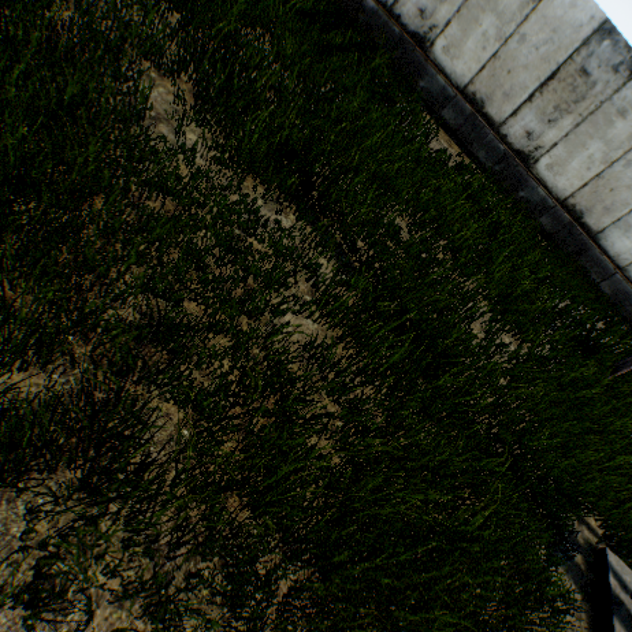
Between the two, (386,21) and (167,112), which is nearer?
(167,112)

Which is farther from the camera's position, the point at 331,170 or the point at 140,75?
the point at 331,170

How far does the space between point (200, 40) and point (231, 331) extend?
4398 mm

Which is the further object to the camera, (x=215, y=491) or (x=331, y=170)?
(x=331, y=170)

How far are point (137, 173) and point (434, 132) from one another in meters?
8.09

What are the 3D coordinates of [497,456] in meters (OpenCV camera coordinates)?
(2.10, 1.62, 4.82)

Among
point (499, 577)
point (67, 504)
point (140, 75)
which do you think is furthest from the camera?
point (140, 75)

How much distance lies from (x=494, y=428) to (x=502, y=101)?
8.44m

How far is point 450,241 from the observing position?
716 centimetres

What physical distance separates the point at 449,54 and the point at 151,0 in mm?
6890

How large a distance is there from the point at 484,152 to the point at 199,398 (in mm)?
10294

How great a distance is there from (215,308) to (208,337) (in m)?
0.31

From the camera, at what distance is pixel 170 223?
4.07 meters

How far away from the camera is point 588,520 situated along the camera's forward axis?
546 centimetres

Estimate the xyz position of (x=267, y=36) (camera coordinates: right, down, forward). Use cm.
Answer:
(-78, -477, 773)

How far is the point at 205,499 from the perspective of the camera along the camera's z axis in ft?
9.79

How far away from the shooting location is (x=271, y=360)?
12.6ft

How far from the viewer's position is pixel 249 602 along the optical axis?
2.64m

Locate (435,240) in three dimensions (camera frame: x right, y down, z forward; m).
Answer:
(1.94, -1.21, 6.87)

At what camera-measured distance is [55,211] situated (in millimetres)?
3412

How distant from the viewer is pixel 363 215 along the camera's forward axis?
616 cm

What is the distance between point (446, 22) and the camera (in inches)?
385

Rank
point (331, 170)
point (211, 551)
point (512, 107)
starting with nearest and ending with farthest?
point (211, 551) < point (331, 170) < point (512, 107)
